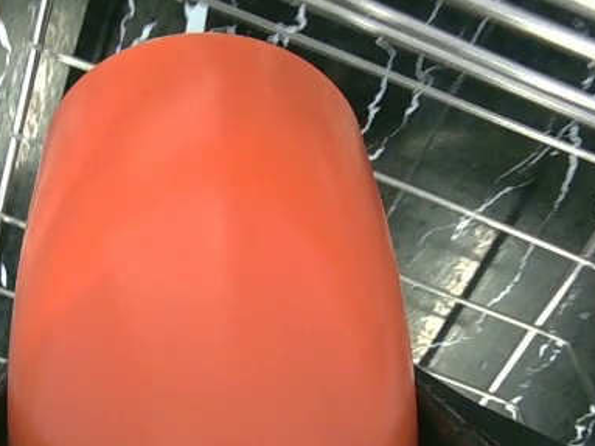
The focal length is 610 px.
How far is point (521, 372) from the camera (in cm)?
25.7
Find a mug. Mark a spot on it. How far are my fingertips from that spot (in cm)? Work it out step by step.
Where the fingertips would meet: at (213, 359), depth: about 14.9 cm
Mug: at (212, 322), depth: about 9.0 cm
Ahead = object depth - fingertip depth = 9.0 - 14.9 = -5.9 cm
Right of the fingertips: about 0.0 cm
Down from the fingertips: about -1.3 cm
Straight-line distance = sqrt(ahead^2 + right^2 + down^2) = sqrt((-5.9)^2 + 0.0^2 + (-1.3)^2) = 6.0 cm
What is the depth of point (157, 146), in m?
0.105
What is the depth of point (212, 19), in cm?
20.4
